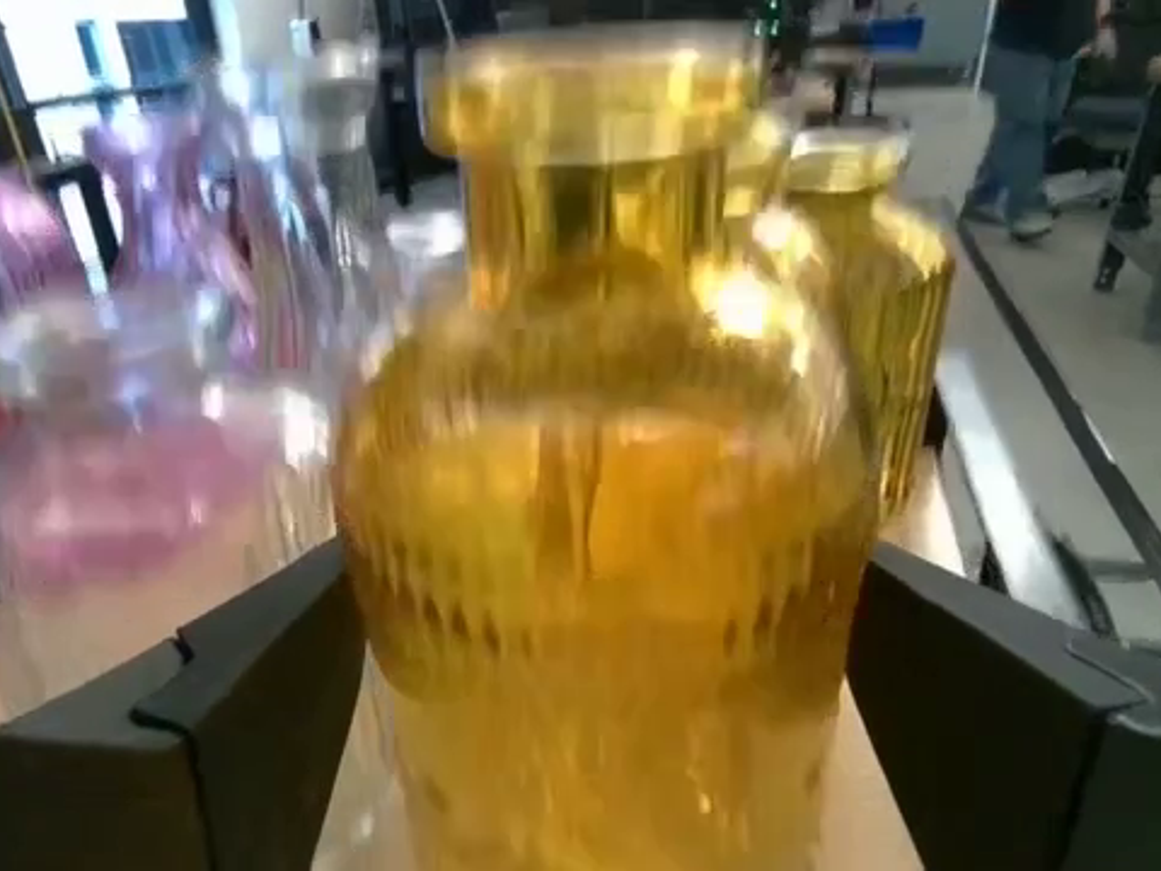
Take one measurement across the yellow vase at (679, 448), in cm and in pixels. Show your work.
True size ≈ 5.4 cm
Endpoints: (339, 448), (867, 448)
Apparent size = 867 - 339 = 528 px
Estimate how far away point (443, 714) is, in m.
0.08
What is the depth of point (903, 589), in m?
0.09
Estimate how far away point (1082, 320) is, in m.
2.87
